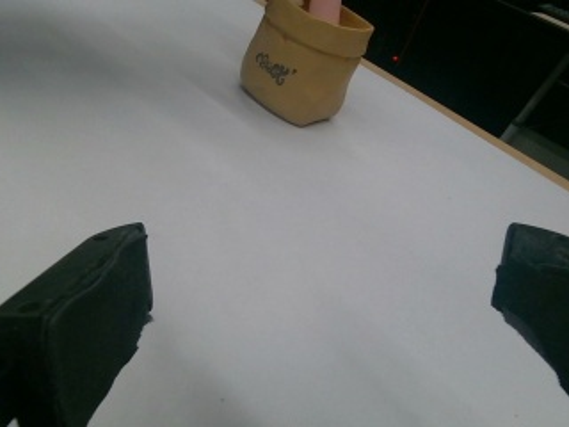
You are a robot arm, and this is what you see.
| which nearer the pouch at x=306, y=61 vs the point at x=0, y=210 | The point at x=0, y=210 |
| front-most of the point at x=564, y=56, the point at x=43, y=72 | The point at x=43, y=72 |
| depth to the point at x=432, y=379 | 160mm |
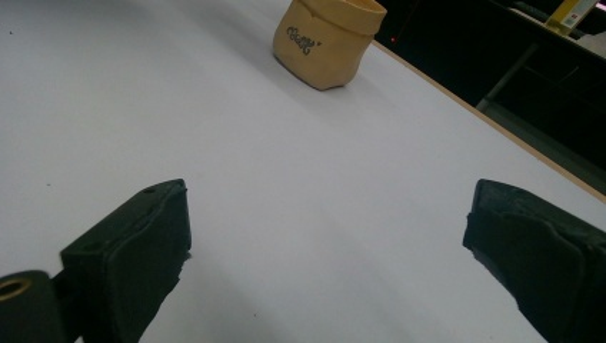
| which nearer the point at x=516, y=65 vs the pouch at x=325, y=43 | The pouch at x=325, y=43 |
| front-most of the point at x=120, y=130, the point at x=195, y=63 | The point at x=120, y=130 |
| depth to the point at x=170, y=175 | 160mm |
